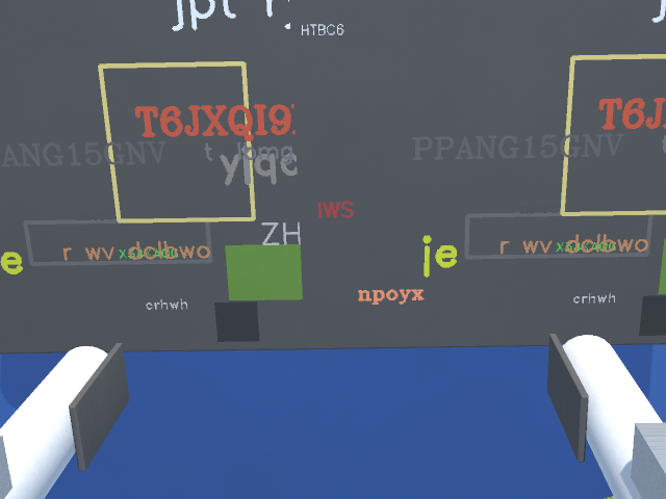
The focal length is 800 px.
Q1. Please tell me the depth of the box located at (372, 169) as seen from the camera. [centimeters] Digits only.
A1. 23.0

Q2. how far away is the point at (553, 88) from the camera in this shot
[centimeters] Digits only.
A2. 22.0

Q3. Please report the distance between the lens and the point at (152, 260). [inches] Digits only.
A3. 9.5

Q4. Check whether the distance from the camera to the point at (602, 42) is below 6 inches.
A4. no

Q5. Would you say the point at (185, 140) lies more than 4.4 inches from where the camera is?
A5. yes

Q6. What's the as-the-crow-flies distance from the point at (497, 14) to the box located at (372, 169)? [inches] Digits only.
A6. 2.2

